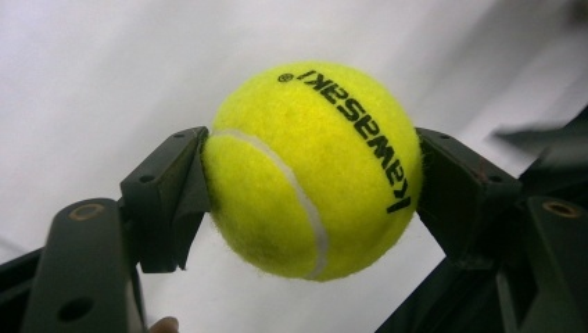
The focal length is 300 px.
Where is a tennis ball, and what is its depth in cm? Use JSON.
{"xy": [311, 153], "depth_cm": 7.4}
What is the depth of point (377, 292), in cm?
21.7
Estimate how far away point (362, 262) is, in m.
0.087
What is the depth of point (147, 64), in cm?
17.0
